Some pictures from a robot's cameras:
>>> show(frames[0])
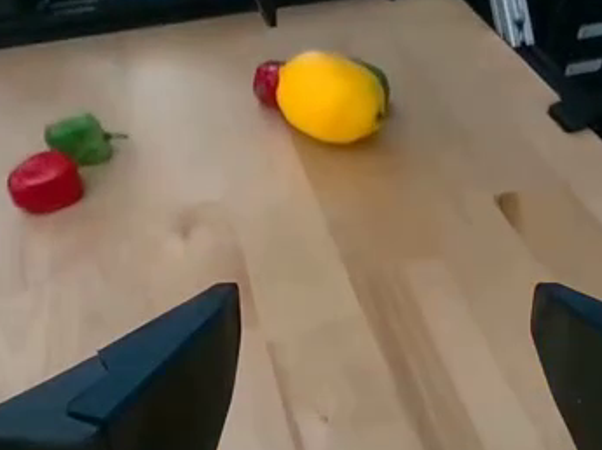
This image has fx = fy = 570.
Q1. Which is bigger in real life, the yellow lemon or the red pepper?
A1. yellow lemon

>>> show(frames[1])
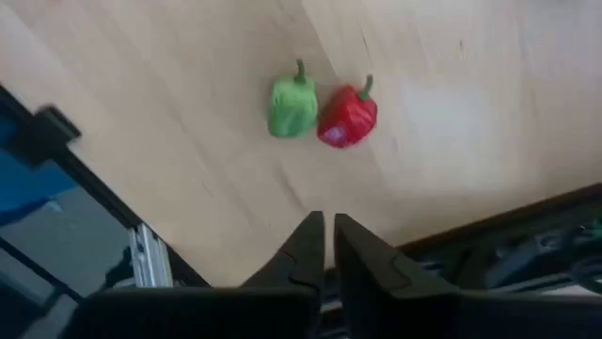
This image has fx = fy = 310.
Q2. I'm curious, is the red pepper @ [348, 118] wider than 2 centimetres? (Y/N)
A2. Y

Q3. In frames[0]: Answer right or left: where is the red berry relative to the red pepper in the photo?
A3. right

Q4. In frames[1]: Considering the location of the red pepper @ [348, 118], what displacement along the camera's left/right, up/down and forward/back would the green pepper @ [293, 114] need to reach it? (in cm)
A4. 2.9 right, 0.2 down, 0.1 forward

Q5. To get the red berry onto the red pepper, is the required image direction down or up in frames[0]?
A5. down

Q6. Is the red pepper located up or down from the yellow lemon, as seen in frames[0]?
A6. down

